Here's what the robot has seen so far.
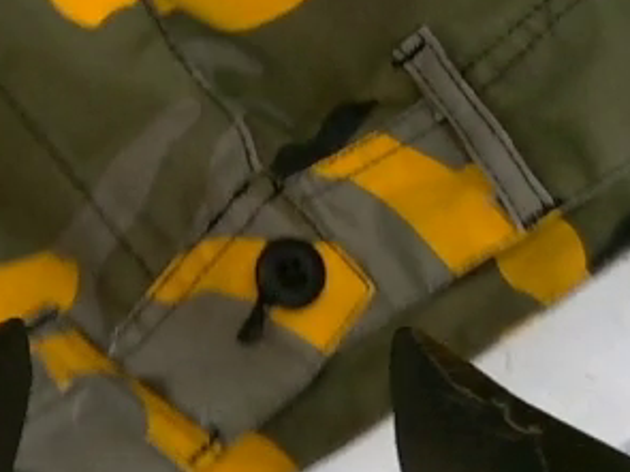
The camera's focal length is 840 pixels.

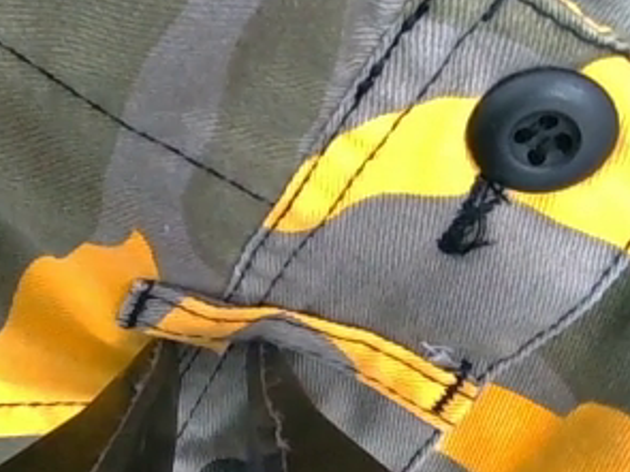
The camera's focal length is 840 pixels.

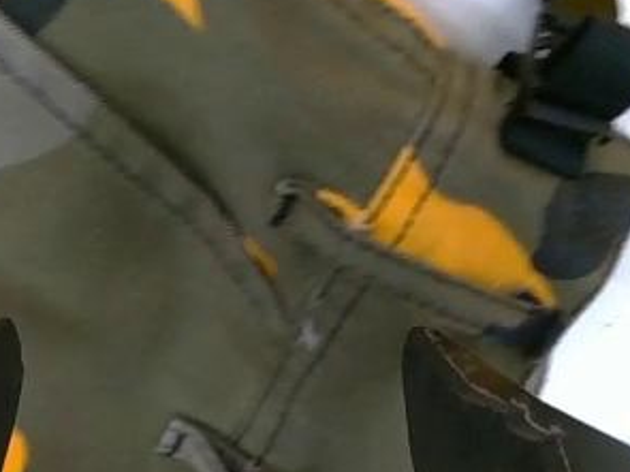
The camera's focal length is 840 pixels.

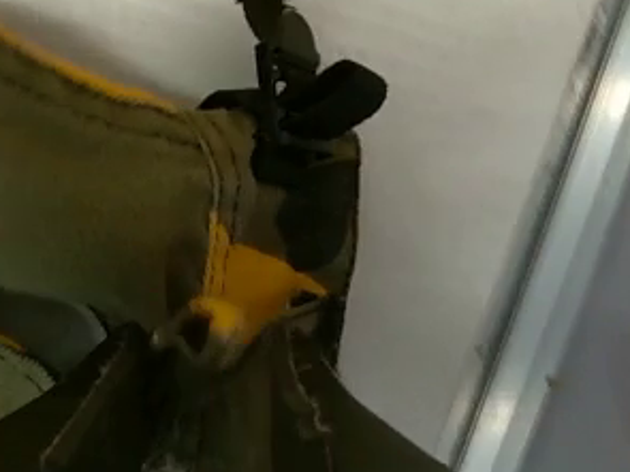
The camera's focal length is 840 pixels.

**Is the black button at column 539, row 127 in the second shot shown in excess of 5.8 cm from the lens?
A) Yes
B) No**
A

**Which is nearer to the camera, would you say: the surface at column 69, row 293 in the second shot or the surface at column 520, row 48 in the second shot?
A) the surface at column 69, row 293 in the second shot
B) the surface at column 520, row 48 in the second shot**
B

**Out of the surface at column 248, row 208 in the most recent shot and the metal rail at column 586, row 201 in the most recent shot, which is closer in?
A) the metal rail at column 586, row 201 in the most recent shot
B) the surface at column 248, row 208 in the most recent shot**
B

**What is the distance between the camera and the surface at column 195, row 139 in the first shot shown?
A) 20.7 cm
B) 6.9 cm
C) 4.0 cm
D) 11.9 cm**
A

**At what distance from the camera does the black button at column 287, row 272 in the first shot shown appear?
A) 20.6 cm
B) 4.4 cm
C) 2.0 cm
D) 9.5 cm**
A

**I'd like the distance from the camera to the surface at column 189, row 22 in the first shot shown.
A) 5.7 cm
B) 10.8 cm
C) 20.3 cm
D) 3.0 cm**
C

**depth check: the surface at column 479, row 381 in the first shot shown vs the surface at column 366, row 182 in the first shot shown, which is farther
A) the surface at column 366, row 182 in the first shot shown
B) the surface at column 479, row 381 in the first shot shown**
A

